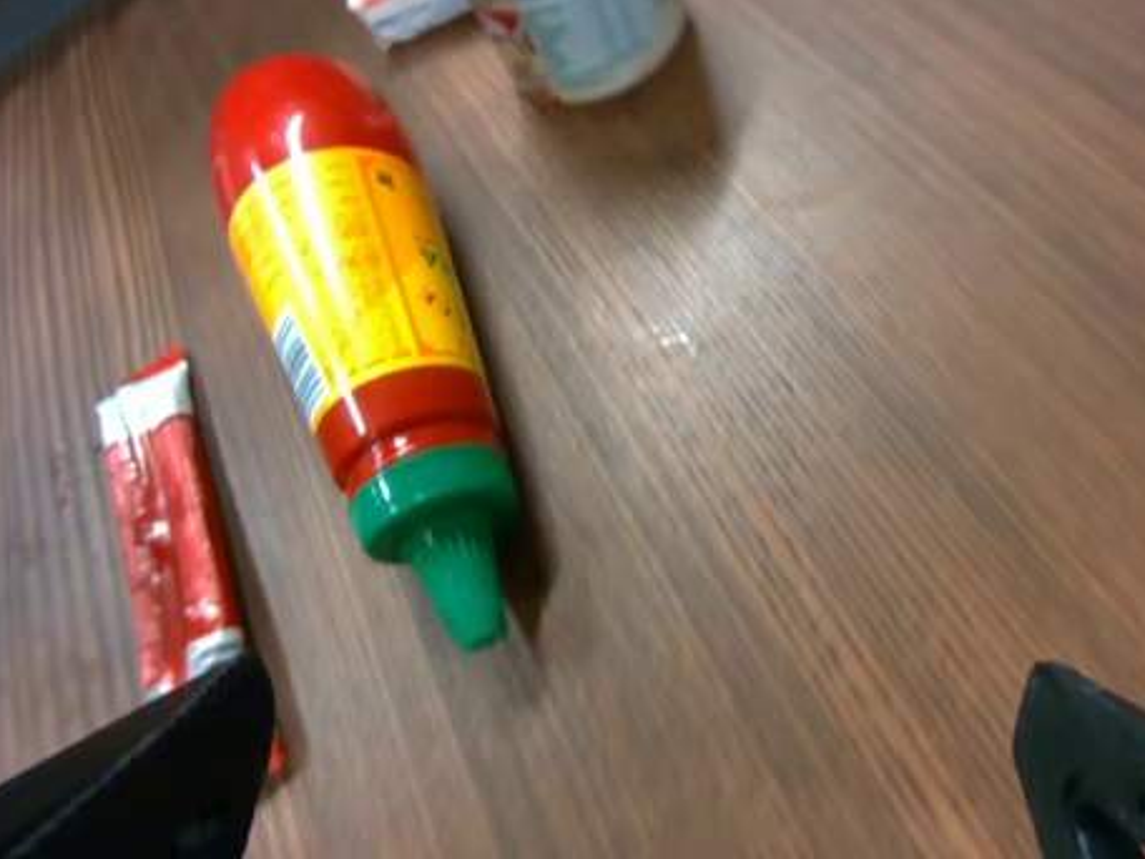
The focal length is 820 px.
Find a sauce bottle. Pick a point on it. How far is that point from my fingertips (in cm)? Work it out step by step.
Where the fingertips would meet: pixel (643, 704), depth: about 9.5 cm
Sauce bottle: pixel (337, 242), depth: about 20.8 cm
Ahead = object depth - fingertip depth = 20.8 - 9.5 = 11.3 cm
Right of the fingertips: about -7.8 cm
Down from the fingertips: about -7.7 cm
Distance = sqrt(ahead^2 + right^2 + down^2) = sqrt(11.3^2 + (-7.8)^2 + (-7.7)^2) = 15.7 cm
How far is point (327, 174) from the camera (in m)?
0.216
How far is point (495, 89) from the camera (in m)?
0.297
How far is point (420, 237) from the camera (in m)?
0.222
